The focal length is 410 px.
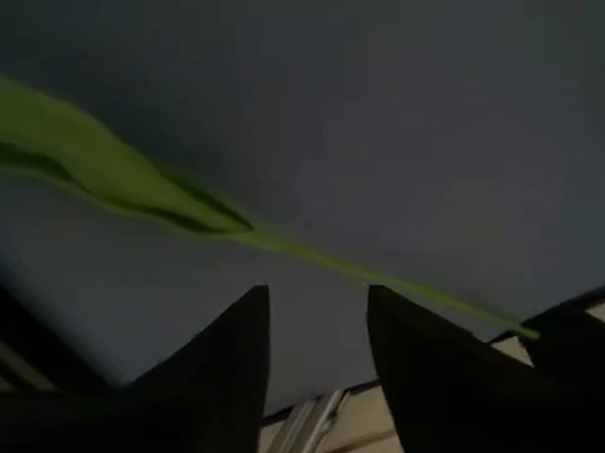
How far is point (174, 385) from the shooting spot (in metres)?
0.06

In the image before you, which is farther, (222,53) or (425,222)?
(425,222)

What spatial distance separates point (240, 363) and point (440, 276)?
14.7 cm

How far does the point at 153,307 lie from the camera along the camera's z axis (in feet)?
0.55

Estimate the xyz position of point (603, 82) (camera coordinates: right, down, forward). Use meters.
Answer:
(0.107, -0.052, 0.150)

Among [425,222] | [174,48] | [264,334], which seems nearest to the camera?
[264,334]

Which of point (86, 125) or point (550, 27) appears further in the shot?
point (550, 27)

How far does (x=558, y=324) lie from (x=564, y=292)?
20 millimetres

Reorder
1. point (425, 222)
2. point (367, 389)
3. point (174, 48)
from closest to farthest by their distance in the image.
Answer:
point (174, 48) < point (425, 222) < point (367, 389)

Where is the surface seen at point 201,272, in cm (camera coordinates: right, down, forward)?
(-4.1, 1.9, 16.3)

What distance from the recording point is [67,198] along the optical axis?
13.3 cm

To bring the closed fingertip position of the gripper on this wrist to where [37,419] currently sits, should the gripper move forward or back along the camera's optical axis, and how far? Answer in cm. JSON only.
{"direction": "back", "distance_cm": 7.7}

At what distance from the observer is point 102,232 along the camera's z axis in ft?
0.47

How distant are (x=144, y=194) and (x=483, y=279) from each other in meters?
0.16

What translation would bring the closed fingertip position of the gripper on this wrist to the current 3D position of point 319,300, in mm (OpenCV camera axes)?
(3, 14, 77)

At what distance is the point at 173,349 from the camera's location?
18.5 cm

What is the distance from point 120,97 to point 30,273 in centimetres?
7.8

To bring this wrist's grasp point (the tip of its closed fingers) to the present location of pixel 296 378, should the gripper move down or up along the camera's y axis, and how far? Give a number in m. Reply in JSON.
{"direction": "down", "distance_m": 0.062}

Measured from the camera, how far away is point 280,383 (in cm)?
21.7

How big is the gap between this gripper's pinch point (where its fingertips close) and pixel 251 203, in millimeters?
55

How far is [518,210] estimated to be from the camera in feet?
0.59

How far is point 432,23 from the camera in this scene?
12.6cm

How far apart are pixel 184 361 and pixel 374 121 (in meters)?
0.11

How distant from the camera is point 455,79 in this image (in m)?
0.14

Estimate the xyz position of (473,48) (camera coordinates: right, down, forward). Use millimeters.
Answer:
(55, -57, 133)

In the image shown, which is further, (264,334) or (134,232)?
(134,232)
